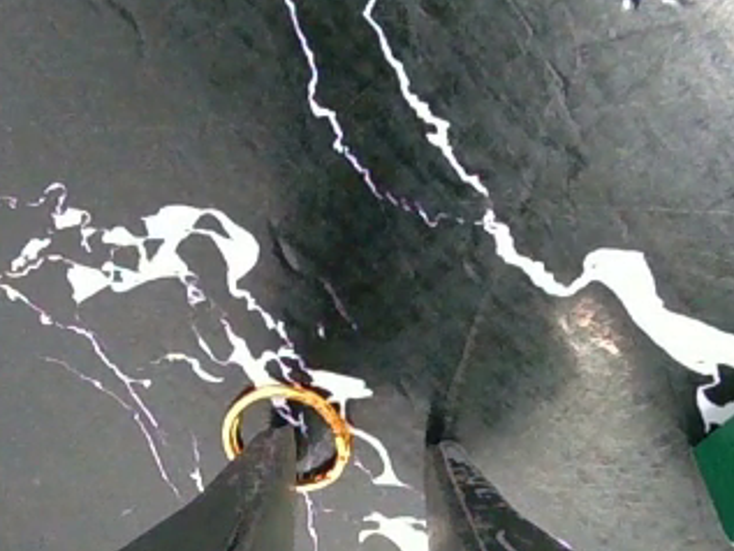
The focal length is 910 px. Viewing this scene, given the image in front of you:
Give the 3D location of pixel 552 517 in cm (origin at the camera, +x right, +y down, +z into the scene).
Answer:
(3.2, 4.2, 15.3)

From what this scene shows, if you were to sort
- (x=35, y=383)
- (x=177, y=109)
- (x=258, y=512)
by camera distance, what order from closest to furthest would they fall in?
(x=258, y=512) < (x=177, y=109) < (x=35, y=383)

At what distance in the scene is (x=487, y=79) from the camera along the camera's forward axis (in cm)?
12.4

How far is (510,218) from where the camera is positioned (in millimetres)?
132

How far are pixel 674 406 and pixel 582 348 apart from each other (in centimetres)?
1.9

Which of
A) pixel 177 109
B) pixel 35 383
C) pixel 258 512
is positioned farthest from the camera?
pixel 35 383

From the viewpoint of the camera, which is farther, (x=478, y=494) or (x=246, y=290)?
(x=246, y=290)

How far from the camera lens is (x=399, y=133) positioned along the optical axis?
128 mm

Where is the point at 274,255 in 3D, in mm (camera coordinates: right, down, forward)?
(-14, -3, 137)

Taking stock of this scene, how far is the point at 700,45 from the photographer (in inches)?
4.71

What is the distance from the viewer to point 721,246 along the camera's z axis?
0.130m

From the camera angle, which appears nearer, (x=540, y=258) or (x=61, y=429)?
(x=540, y=258)

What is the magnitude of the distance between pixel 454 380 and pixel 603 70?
5.2cm

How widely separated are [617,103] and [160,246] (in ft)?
0.228

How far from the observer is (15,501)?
16.1 centimetres

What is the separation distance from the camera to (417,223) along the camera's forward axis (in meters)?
0.133

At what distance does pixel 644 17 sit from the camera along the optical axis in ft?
0.390

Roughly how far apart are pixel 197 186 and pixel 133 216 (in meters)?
0.011

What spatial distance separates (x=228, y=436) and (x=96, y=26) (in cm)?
6.7

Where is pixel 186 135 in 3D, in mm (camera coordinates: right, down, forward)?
(-26, -20, 131)

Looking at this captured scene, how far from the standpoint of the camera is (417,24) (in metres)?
0.122

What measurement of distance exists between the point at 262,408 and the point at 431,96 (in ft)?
0.191

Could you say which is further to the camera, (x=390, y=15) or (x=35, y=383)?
(x=35, y=383)
